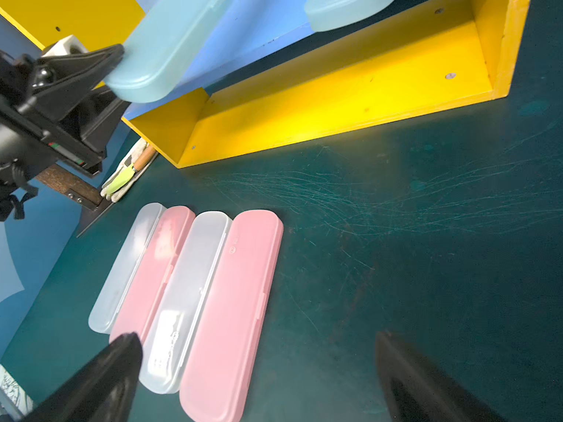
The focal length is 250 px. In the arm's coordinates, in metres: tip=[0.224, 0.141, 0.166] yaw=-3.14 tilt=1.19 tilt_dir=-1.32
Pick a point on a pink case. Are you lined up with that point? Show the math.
Pink case: pixel (223, 352)
Spot straight below the gripper: (360, 385)
Gap right in the image ≈ -0.131 m
Gap up in the image ≈ 0.030 m
Image right, in the arm's axes = (cos(yaw), sin(yaw)) = (cos(-3.14), sin(-3.14)) = (-1.000, -0.002)
Image up, in the arm's axes = (-sin(yaw), cos(yaw)) = (0.002, -1.000)
Move = gap right × image right + gap up × image up = -0.131 × (-1.000, -0.002) + 0.030 × (0.002, -1.000) = (0.131, -0.030) m
Target = tip + move = (0.224, 0.141) + (0.131, -0.030) = (0.355, 0.111) m
Length of the move = √(0.131² + (-0.030)²) = 0.134 m
Lined up (within 0.02 m)? 0.134 ≥ 0.02, so no
